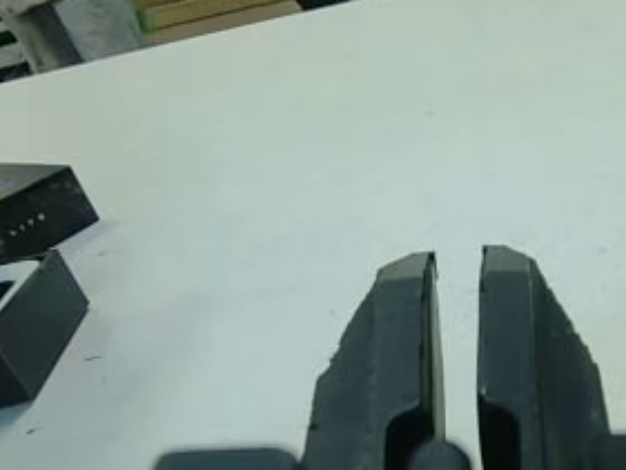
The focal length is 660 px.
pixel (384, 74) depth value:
16.7 inches.
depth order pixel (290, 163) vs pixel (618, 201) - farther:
Pixel (290, 163).
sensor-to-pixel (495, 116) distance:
12.0 inches.
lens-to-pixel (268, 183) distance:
12.0 inches.
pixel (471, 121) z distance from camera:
12.2 inches.
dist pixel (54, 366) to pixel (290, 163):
5.8 inches.
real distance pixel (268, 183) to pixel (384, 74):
6.1 inches.
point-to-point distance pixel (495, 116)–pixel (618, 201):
4.4 inches.
